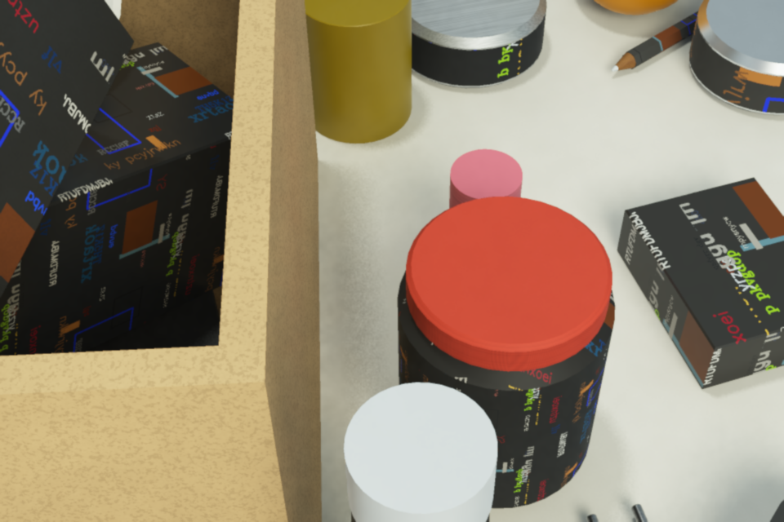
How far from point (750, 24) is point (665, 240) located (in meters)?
0.167

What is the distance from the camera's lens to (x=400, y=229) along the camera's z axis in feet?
1.911

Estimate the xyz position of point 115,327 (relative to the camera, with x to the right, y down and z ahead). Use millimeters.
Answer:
(-107, 26, 456)

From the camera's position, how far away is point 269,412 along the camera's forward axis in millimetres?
262

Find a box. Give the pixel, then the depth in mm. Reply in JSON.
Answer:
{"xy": [713, 276], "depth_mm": 520}

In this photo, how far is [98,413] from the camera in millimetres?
259

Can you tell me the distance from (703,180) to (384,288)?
17.8cm

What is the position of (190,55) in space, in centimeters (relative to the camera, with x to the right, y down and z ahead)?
(-9.4, -9.6, 54.8)

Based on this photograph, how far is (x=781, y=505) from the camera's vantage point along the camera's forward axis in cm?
43.5

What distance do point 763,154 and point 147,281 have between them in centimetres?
33.7

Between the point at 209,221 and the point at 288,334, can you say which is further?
the point at 209,221

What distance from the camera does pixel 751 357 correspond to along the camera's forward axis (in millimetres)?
508

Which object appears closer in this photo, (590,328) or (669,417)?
(590,328)

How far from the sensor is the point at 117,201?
0.411 m

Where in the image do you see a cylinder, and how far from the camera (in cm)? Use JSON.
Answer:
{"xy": [360, 67], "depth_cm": 58.5}

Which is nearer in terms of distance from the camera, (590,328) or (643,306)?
(590,328)

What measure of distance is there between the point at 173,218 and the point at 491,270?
12.1cm

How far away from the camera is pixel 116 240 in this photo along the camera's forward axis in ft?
1.389

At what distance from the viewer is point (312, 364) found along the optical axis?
0.459m
